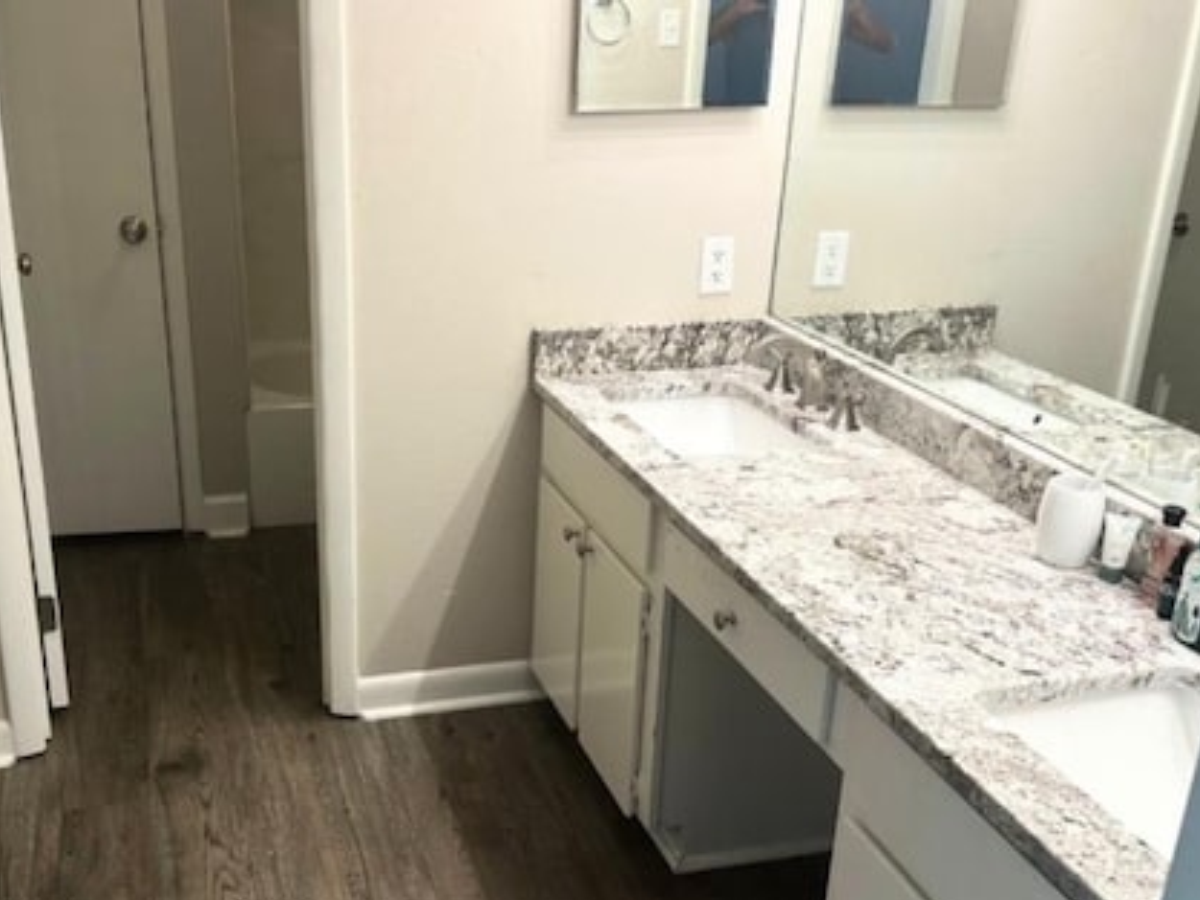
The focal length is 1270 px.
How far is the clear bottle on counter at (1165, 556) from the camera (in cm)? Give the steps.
Opposite edges: (1183, 506), (1146, 604)
Physical size ≈ 14.2 cm
Size in pixels = √((1183 − 1146)² + (604 − 506)²) = 105 px
Depth = focal length × physical size / size in pixels = 1270 × 14.2 / 105 = 171.8 cm
